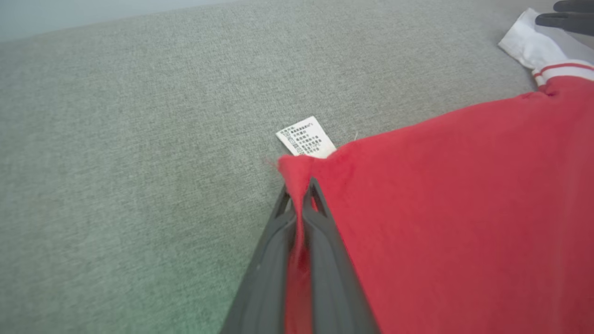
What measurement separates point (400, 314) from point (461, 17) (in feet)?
0.969

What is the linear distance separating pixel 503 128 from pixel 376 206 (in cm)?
11.4

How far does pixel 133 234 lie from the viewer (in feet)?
0.322

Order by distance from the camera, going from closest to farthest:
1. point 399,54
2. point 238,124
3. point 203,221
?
point 203,221, point 238,124, point 399,54

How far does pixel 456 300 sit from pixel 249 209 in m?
0.105

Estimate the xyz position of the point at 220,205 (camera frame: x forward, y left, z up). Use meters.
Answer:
(0.108, 0.037, -0.014)

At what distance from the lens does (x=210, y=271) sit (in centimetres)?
9.6

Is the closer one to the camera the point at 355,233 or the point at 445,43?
the point at 355,233

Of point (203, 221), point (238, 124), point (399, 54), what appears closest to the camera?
point (203, 221)

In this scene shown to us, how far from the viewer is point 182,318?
0.088 m

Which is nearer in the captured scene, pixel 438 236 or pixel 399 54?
pixel 438 236

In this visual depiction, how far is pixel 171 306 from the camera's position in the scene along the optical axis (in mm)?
89

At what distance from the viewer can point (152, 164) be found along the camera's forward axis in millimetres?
113

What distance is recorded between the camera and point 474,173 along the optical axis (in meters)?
0.129

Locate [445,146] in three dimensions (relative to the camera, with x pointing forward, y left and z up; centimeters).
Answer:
(13.6, -9.1, 1.8)

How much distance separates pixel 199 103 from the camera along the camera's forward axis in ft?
0.437

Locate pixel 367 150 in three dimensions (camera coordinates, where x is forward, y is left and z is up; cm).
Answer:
(13.0, -4.0, 1.5)

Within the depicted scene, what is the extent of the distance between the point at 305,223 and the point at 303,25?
17.6 cm

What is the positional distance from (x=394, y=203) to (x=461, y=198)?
0.040 meters

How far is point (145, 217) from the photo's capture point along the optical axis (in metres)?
0.102

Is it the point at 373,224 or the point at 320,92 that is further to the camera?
the point at 320,92

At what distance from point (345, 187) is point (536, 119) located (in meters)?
0.160

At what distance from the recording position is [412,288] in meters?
0.100
